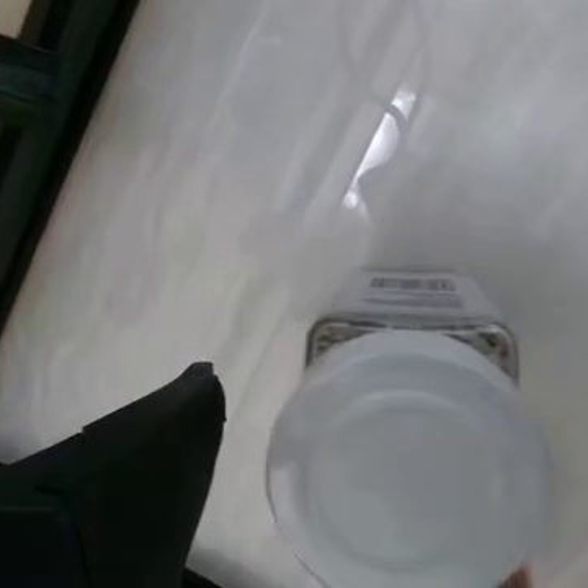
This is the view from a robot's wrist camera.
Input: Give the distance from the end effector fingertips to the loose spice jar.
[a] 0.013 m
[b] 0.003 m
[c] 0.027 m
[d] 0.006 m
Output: c
